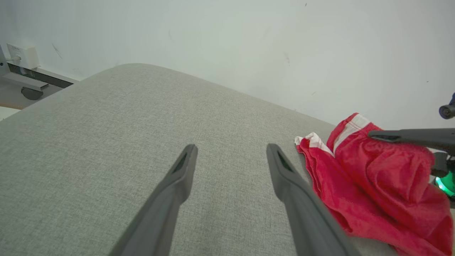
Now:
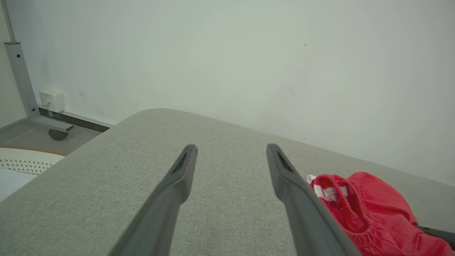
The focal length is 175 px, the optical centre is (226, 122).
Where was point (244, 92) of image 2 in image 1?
[236, 56]
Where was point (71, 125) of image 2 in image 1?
[45, 83]
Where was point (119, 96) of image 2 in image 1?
[98, 53]
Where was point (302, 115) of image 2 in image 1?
[294, 85]
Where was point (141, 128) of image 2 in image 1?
[118, 80]
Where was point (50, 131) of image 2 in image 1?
[23, 89]
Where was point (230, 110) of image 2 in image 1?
[220, 75]
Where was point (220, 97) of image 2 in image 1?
[210, 59]
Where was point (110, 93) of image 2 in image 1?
[87, 49]
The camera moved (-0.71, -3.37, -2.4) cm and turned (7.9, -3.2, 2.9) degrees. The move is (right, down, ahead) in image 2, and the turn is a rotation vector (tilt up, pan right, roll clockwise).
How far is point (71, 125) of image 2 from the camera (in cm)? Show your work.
In image 1: (45, 83)
Lens distortion: too large to triangulate
Depth ≈ 70.1 cm
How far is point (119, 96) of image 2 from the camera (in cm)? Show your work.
In image 1: (98, 53)
Lens distortion: small
With the camera's turn undone = (98, 53) rotated by (-7.9, 3.2, -2.9) degrees = (115, 87)
Shift in y = 87 - 96 = -9 px, too small to triangulate
Depth ≈ 65.8 cm
